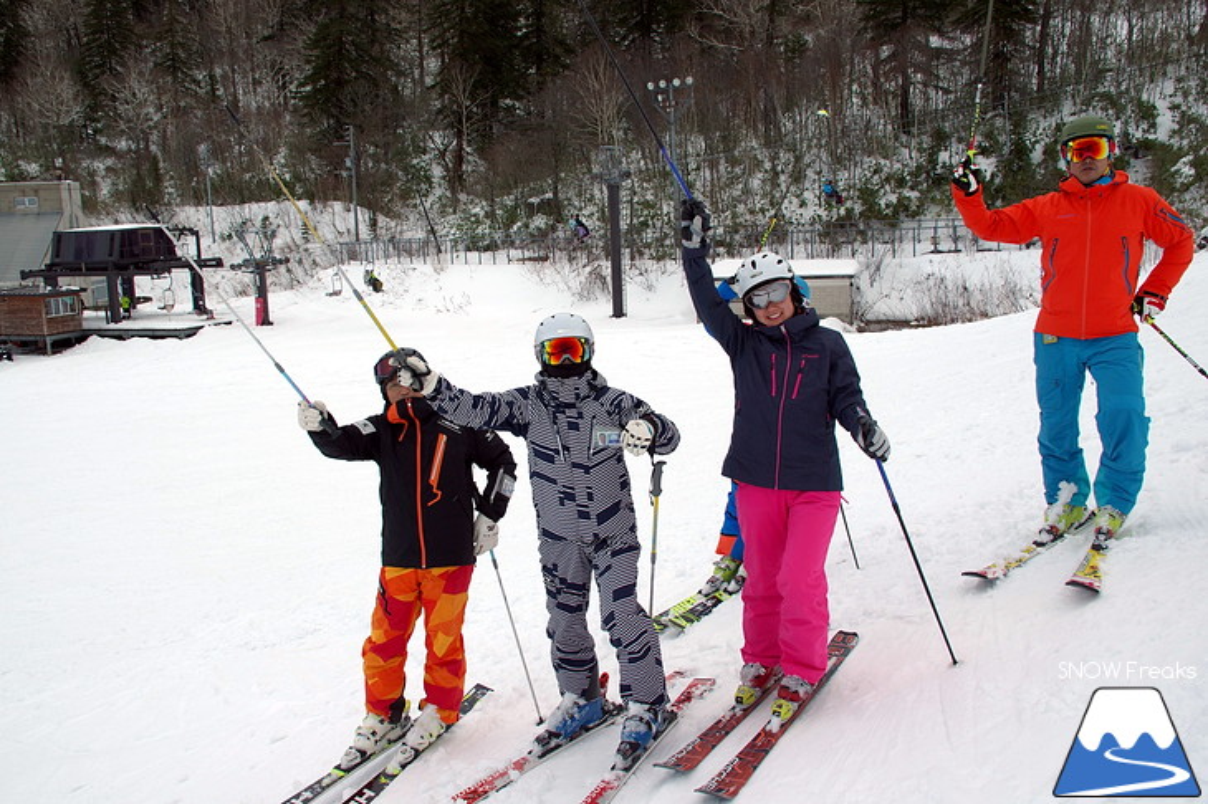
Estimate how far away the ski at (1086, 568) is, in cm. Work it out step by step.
Endpoints: (1095, 544), (1082, 589)
Real span ≈ 21.1 cm
Span in the image = √((1095 - 1082)² + (589 - 544)²) = 47 px
Focal length ≈ 830 px
Distance = focal length · real span / span in the image = 830 · 21.1 / 47 = 372.6 cm
